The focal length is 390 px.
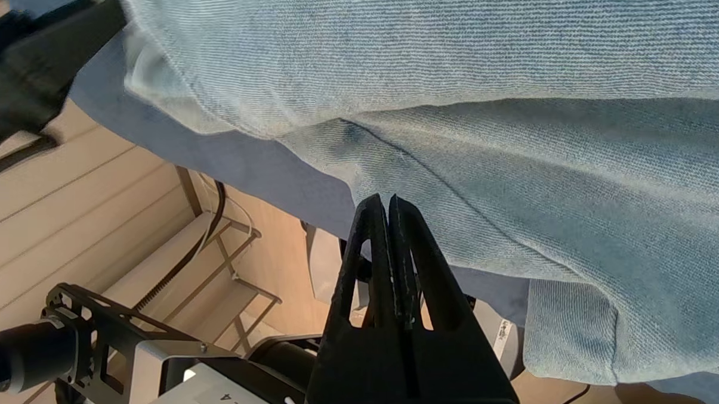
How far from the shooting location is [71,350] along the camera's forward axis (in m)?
0.533

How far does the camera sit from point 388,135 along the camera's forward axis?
0.601 feet

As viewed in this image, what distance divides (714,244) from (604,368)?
0.216ft

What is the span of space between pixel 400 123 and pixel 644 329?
125mm

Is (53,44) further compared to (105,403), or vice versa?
(105,403)

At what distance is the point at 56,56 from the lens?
0.221m

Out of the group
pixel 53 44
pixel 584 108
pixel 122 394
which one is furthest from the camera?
pixel 122 394

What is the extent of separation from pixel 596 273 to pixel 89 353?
0.650m

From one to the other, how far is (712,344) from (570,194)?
72 millimetres

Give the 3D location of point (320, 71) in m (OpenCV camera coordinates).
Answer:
(-0.014, -0.046, 0.137)

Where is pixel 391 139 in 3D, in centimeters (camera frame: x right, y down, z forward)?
(1.5, -3.0, 18.4)

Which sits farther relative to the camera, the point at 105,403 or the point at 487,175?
the point at 105,403

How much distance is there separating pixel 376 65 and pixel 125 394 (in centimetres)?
58.7

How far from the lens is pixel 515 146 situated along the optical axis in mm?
147

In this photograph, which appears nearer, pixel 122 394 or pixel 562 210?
pixel 562 210

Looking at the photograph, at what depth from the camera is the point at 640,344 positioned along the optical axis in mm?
149

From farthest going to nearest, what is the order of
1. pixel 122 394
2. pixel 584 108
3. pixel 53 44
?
pixel 122 394, pixel 53 44, pixel 584 108

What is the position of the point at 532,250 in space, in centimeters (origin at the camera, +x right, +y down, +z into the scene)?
(7.3, 2.1, 16.3)

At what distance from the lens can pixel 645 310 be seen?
0.147 m

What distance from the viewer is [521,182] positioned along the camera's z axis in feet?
0.533

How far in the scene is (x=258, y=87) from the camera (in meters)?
0.152

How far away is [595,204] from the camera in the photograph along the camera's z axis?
5.96 inches
